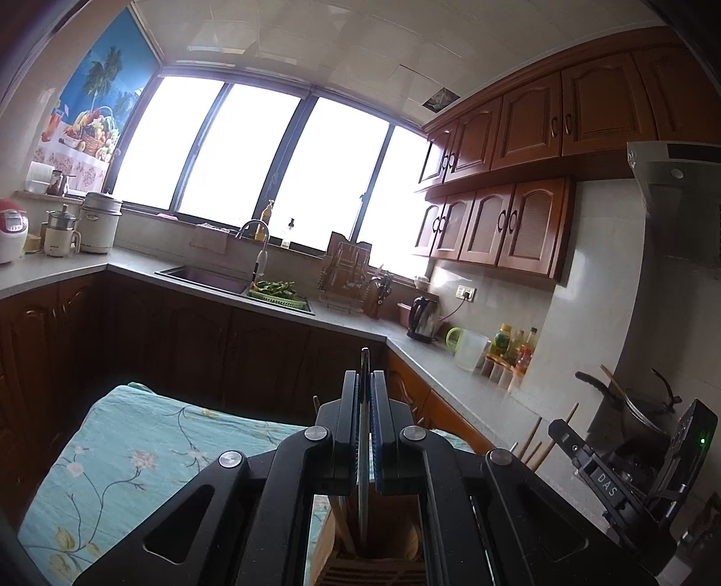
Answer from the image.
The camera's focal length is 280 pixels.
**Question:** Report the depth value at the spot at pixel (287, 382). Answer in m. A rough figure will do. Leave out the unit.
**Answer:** 1.2

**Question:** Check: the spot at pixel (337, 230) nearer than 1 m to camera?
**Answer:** no

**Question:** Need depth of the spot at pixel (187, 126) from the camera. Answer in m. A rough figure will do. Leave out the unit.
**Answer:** 1.4

